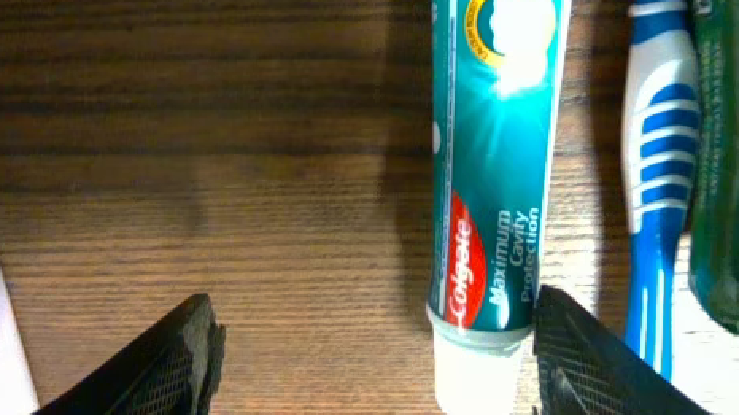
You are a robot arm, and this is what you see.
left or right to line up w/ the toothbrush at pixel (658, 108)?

right

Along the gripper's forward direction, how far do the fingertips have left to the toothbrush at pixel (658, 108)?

approx. 13 mm

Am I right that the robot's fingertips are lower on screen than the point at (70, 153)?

yes

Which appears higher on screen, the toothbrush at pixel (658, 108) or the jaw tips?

the toothbrush at pixel (658, 108)

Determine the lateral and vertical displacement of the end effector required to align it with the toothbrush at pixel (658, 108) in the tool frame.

right by 54 mm / up by 37 mm

